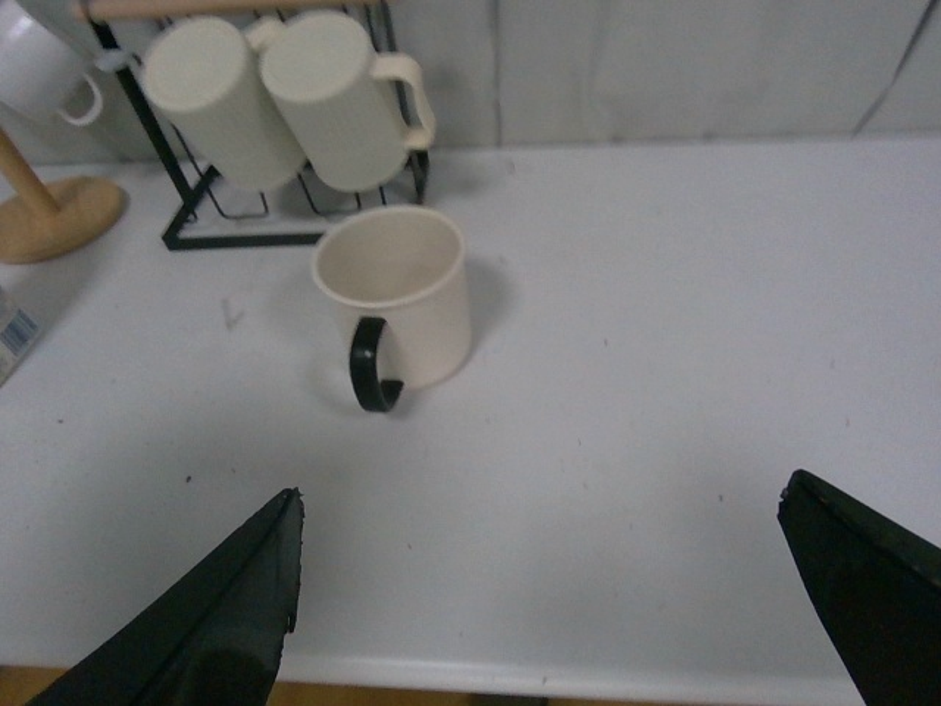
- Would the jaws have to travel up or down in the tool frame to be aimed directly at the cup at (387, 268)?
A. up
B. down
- B
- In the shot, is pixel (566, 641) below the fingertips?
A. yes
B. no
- A
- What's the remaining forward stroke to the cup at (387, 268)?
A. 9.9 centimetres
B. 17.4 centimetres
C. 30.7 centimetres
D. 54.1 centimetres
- C
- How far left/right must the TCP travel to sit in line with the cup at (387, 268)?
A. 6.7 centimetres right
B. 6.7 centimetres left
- B
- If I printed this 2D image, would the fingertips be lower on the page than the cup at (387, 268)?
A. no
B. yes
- B
